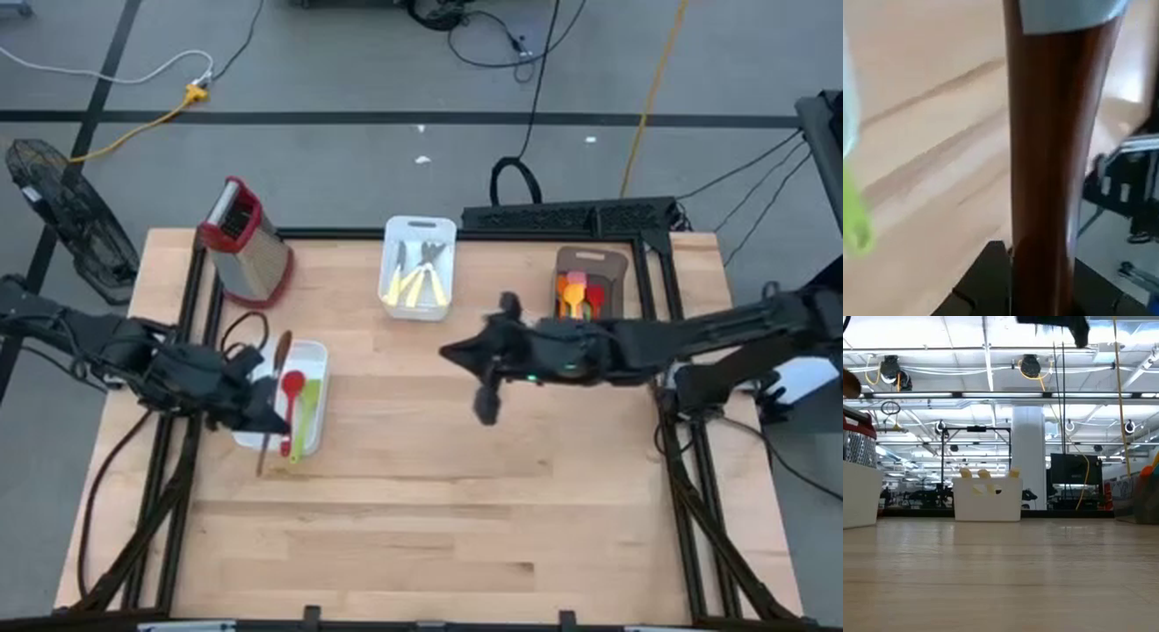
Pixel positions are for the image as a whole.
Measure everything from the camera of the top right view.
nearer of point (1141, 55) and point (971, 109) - point (971, 109)
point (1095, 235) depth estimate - 312 centimetres
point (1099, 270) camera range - 341 centimetres
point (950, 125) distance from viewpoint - 33 centimetres
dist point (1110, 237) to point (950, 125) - 328 centimetres
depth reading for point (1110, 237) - 339 centimetres
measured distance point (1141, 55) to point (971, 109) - 38 centimetres
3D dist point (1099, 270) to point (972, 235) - 324 centimetres
